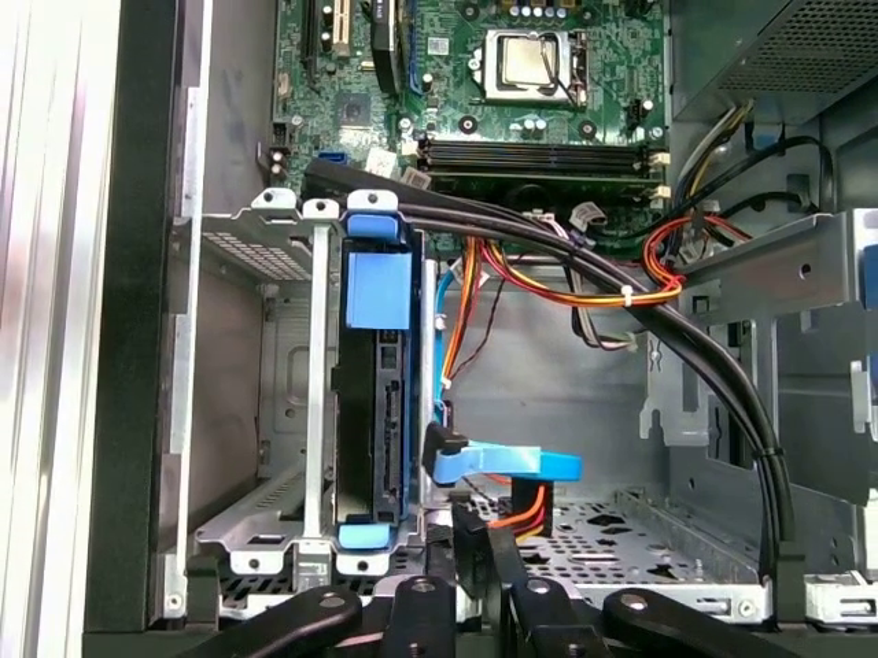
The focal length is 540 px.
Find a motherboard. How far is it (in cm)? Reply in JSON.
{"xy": [513, 103], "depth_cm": 33.4}
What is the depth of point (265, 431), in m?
0.332
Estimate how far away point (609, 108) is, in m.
0.339
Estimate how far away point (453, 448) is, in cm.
14.8
